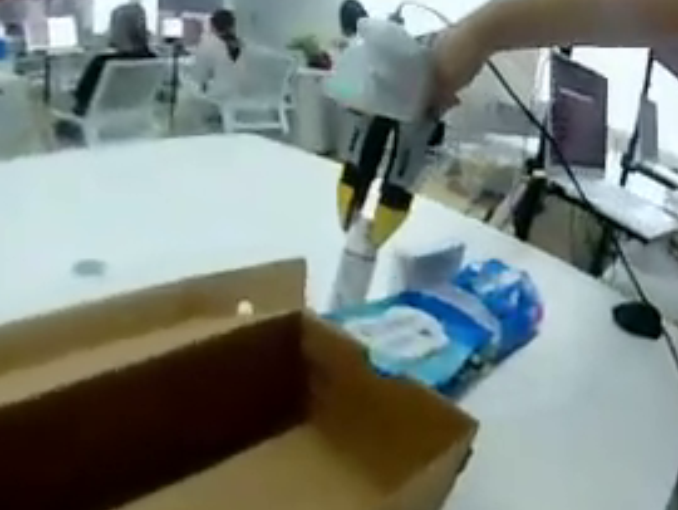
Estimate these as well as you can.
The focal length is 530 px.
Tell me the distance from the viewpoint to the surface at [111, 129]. Approx. 97.9 inches
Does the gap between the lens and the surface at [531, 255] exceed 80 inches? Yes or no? No
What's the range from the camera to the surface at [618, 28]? Approx. 14.2 inches
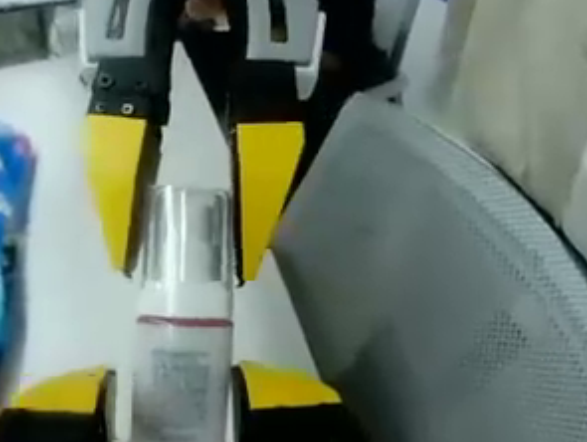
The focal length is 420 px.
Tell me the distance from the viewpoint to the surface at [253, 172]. Approx. 4.8 inches
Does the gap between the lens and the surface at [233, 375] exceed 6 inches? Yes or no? No
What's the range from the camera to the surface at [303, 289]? Approx. 15.0 inches
